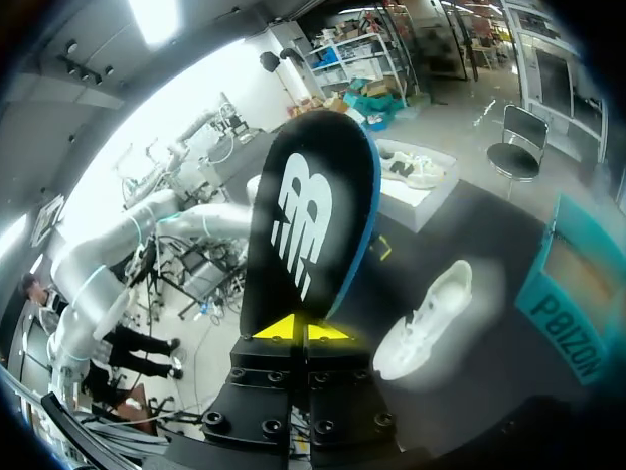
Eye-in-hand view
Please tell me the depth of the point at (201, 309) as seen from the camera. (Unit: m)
approx. 1.85 m

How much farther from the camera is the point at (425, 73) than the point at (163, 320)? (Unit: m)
approx. 0.64 m

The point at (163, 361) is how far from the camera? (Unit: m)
approx. 1.56 m

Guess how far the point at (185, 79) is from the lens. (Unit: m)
approx. 2.68 m

